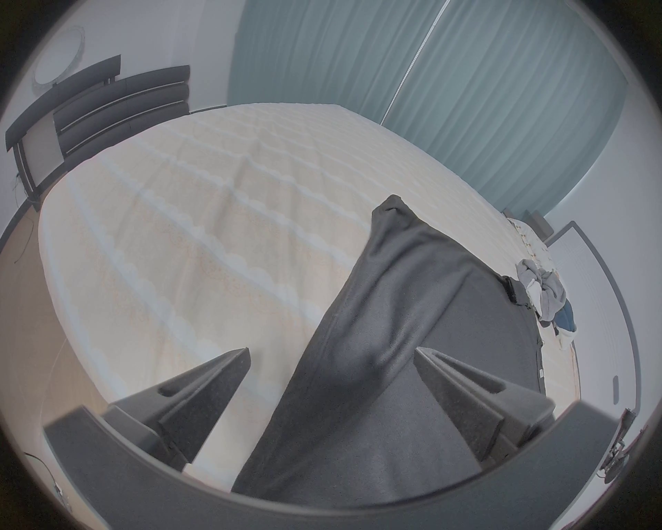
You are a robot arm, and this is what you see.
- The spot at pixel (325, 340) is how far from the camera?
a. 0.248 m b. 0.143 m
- b
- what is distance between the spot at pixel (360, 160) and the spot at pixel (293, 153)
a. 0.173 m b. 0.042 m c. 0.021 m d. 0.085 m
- a
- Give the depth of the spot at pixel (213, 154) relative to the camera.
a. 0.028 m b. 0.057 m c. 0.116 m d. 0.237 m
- d
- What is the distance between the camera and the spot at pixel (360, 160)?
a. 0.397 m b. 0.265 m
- a
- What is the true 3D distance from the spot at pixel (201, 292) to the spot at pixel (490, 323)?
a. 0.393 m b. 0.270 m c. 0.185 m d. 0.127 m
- a
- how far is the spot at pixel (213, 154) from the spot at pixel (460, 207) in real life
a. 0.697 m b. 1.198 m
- a
